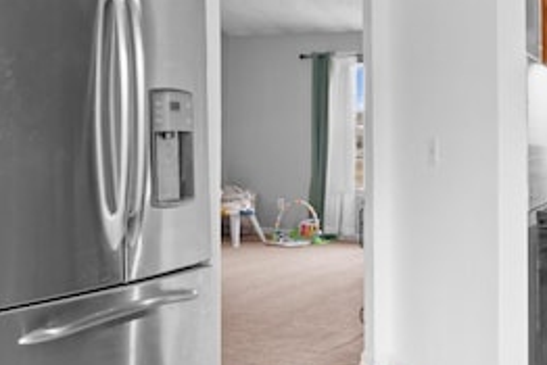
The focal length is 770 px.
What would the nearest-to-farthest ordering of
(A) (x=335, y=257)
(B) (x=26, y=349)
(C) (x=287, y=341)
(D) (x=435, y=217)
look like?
(B) (x=26, y=349) → (D) (x=435, y=217) → (C) (x=287, y=341) → (A) (x=335, y=257)

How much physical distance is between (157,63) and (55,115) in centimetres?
41

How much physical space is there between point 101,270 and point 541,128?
210 cm

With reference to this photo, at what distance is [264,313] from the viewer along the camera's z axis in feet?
18.2

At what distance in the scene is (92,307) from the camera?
7.23 feet

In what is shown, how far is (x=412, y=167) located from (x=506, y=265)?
858 mm

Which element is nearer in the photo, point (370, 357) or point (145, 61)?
point (145, 61)

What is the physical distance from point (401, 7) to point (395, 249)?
1248mm

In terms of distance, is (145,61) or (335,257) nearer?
(145,61)

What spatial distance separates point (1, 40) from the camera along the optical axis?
1.98 meters

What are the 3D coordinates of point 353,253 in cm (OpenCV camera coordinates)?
(90, 79, 849)

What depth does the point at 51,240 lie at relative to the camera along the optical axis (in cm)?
209

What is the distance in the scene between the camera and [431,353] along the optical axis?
3654mm

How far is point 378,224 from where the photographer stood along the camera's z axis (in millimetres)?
4020

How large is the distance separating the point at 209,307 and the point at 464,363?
4.36 feet

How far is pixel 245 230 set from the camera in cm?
1013

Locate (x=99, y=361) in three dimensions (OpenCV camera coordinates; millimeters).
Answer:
(-480, 502, 2228)

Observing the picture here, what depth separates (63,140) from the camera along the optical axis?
6.94 feet

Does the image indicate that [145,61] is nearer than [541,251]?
Yes

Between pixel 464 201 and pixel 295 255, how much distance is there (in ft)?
16.8

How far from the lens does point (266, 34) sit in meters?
10.1

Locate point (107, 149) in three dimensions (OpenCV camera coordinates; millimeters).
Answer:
(-455, -94, 2209)

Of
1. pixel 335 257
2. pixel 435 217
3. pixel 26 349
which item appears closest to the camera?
pixel 26 349
